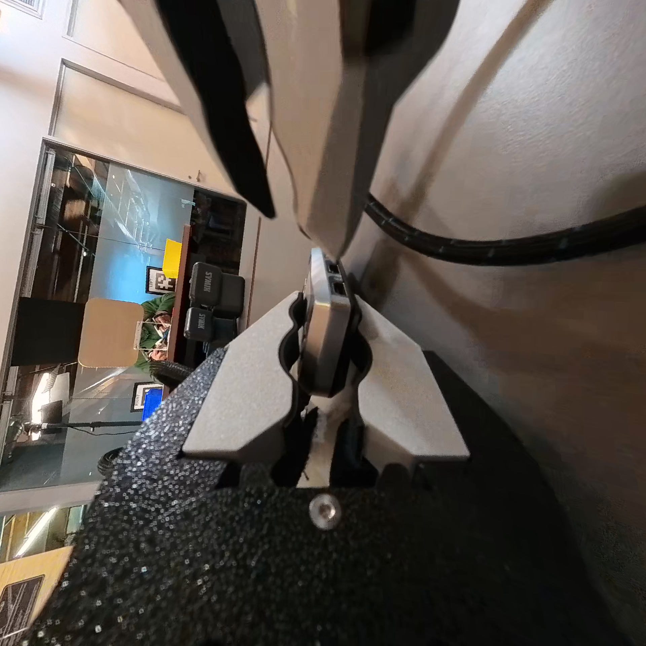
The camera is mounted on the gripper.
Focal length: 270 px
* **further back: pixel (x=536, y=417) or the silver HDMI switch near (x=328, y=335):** the silver HDMI switch near (x=328, y=335)
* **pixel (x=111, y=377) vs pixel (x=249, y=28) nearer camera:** pixel (x=249, y=28)
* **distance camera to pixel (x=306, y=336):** 10.6 cm
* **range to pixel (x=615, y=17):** 6.8 cm
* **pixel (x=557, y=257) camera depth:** 6.7 cm
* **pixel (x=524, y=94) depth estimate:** 8.7 cm
